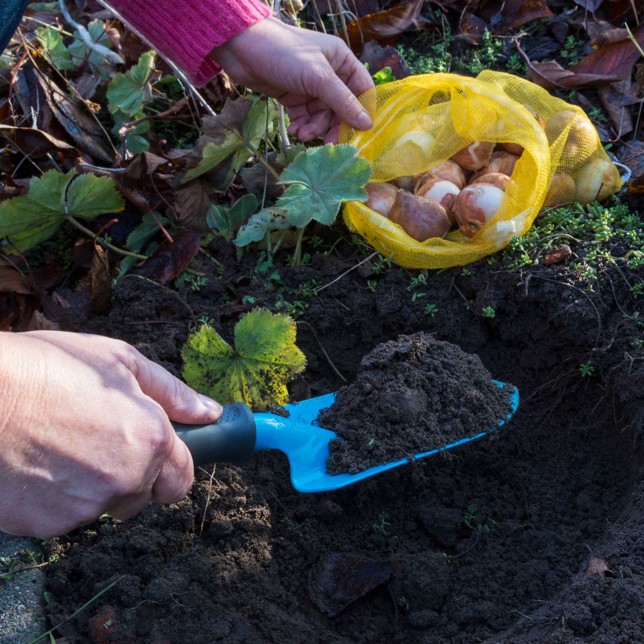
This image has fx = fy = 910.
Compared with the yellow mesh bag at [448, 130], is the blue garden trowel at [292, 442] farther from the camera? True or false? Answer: false
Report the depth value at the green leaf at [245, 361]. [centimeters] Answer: roughly 68.2 cm
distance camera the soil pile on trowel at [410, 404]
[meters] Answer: roughly 0.628 m
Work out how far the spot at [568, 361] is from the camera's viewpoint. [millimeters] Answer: roughly 715 mm
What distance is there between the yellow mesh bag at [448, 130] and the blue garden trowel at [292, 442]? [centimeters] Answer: roughly 31.9 cm
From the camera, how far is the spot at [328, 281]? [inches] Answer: roughly 29.8 in
